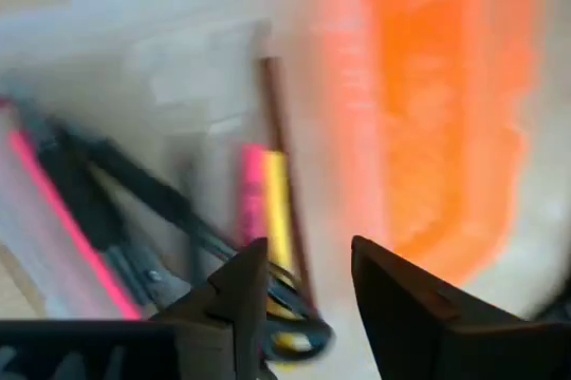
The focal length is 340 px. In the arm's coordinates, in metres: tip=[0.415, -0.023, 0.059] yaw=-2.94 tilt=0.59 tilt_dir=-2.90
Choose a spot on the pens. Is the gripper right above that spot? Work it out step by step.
Pens: pixel (273, 211)
Where the gripper would land: (226, 194)
Error right in the picture ≈ 0.021 m
Error up in the picture ≈ -0.011 m
Picture right, in the arm's axes = (cos(yaw), sin(yaw)) = (cos(-2.94), sin(-2.94)) = (-0.980, -0.200)
Picture up, in the arm's axes = (-sin(yaw), cos(yaw)) = (0.200, -0.980)
Move = error right * picture right + error up * picture up = 0.021 * (-0.980, -0.200) + (-0.011) * (0.200, -0.980) = (-0.023, 0.007) m
Target = tip + move = (0.415, -0.023) + (-0.023, 0.007) = (0.392, -0.016) m
Length of the move = sqrt((-0.023)^2 + 0.007^2) = 0.024 m
Lined up (within 0.02 m)? 0.024 >= 0.02, so no
